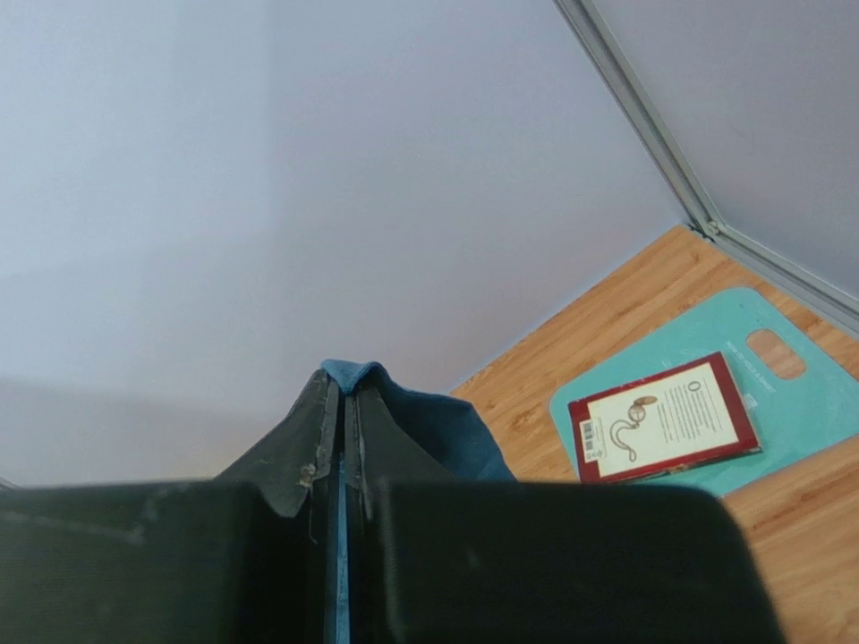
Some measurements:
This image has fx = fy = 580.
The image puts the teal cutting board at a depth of 23.6 inches.
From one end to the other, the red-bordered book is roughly 7.7 inches.
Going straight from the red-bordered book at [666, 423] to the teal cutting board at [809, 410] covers 5.4 inches.
